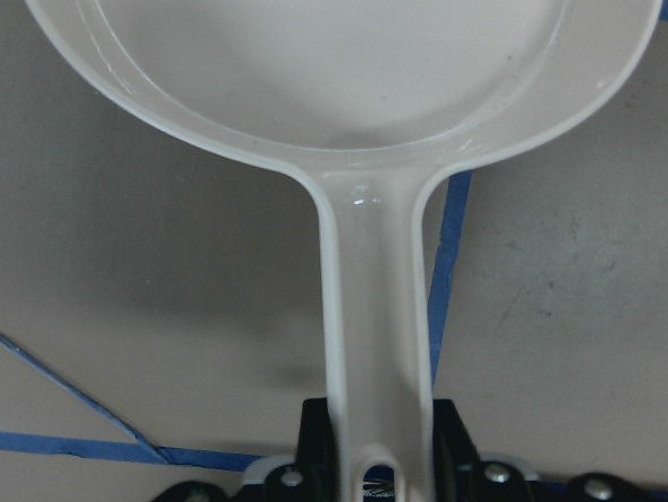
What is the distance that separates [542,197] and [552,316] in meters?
0.058

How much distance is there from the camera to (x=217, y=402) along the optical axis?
252 mm

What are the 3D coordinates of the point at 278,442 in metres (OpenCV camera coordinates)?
(-0.027, 0.094, 0.258)

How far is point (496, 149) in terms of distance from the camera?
0.527ft

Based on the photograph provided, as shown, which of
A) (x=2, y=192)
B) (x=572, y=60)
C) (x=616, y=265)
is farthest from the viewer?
(x=616, y=265)

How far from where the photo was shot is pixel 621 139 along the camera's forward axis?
241 mm

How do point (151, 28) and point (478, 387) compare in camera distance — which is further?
point (478, 387)

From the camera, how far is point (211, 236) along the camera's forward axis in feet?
0.782

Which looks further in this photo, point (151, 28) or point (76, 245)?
point (76, 245)

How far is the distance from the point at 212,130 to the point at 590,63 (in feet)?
0.421

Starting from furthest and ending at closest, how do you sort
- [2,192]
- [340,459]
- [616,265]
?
[616,265], [2,192], [340,459]

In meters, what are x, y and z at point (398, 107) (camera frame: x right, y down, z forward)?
(0.024, -0.054, 0.196)

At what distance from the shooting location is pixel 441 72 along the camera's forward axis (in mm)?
198

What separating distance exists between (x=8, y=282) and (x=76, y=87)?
9.3cm

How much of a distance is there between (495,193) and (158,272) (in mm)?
160

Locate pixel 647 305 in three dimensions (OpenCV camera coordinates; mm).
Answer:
(154, 27, 256)

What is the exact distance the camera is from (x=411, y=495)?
13.9 centimetres

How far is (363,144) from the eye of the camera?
0.196 m

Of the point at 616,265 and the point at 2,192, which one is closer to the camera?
the point at 2,192

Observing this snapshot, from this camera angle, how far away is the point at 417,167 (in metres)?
0.155

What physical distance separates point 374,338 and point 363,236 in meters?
0.029

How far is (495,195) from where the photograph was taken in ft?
0.795

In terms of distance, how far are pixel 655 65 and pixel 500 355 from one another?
5.97 inches
